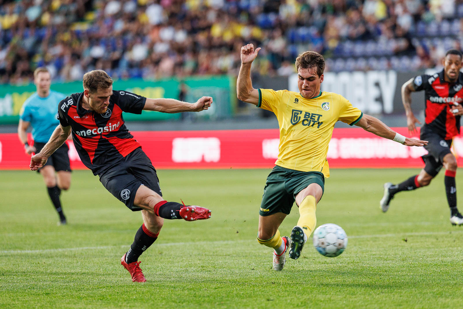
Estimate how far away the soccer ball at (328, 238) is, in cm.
951.6
